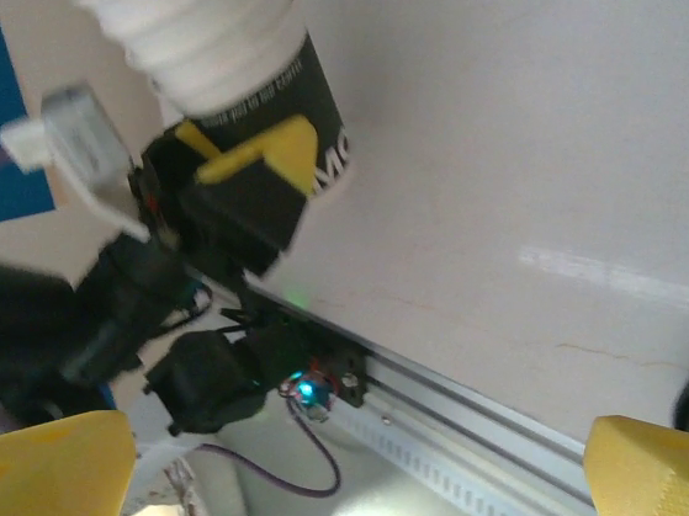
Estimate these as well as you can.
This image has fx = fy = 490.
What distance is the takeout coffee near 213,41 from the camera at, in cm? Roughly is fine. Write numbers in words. twenty-one centimetres
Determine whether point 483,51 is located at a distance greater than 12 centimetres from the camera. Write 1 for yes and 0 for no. 1
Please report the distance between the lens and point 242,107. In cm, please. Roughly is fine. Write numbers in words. twenty-four centimetres
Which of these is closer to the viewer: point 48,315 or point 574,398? point 48,315
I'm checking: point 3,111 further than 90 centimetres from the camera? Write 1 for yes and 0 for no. 0
